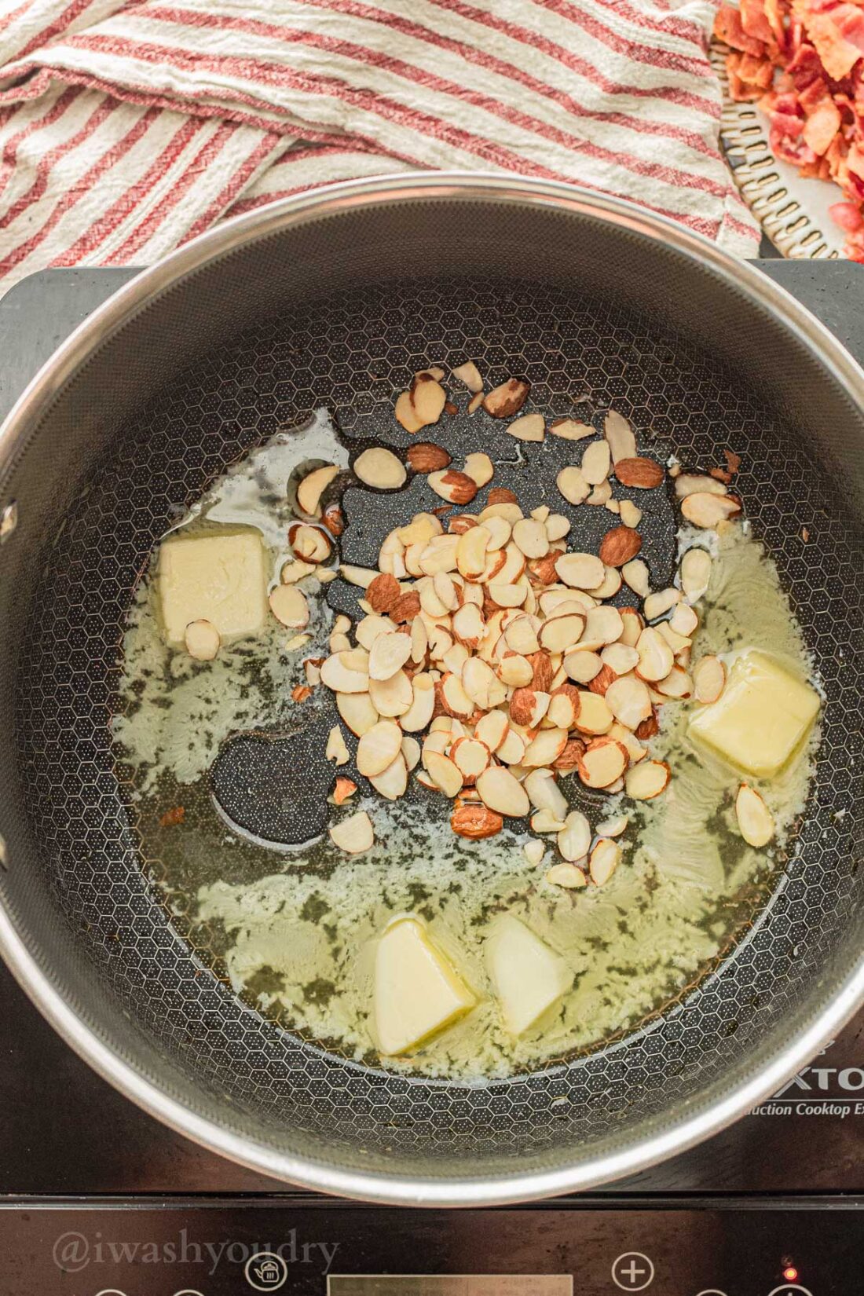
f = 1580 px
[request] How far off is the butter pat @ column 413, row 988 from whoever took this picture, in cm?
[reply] 47.1
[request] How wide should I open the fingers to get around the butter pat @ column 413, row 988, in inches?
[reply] 1.1
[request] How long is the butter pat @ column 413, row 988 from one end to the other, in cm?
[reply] 3.8
